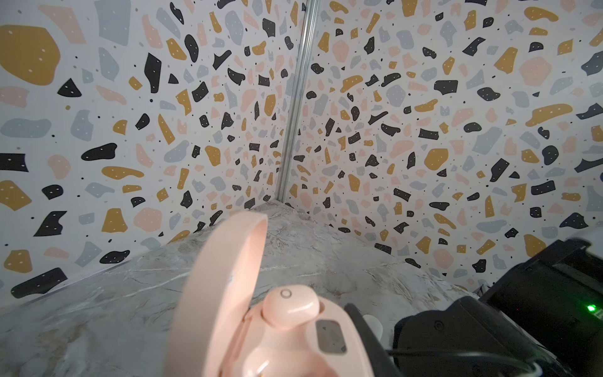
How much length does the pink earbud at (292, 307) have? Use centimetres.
around 2.1 cm

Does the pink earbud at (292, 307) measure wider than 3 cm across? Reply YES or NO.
NO.

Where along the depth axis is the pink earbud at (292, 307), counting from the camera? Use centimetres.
About 7.7 cm.

